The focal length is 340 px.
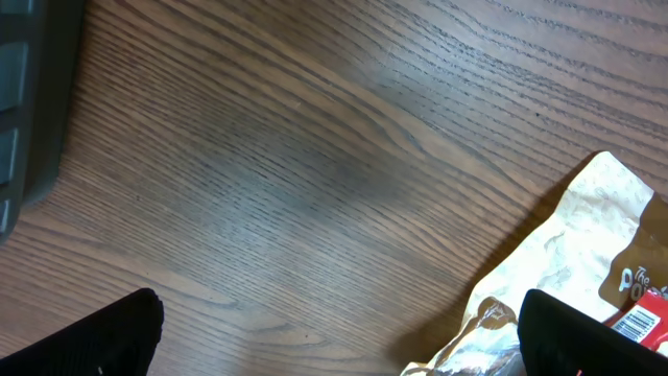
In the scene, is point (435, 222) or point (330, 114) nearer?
point (330, 114)

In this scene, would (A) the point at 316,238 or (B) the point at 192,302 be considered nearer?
(A) the point at 316,238

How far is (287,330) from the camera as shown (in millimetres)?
243

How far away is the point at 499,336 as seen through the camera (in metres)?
0.22

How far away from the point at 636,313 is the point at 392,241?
134mm

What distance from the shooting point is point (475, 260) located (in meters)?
0.21

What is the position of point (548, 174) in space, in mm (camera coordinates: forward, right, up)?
(187, 118, 8)

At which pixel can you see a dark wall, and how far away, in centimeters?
(26,94), 13.6 centimeters

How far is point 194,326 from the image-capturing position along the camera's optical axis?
24.6 cm

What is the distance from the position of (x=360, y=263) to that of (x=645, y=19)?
18.9 centimetres

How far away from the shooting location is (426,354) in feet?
0.81

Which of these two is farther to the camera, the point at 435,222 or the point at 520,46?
the point at 435,222

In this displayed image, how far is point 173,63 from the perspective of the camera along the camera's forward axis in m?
0.17

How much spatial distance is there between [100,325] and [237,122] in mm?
129

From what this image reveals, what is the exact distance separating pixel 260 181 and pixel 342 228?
2.22 inches

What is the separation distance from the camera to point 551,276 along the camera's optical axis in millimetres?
191

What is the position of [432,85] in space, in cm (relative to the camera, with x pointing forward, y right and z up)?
(17.1, 4.9, 5.2)

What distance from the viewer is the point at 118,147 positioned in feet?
0.63
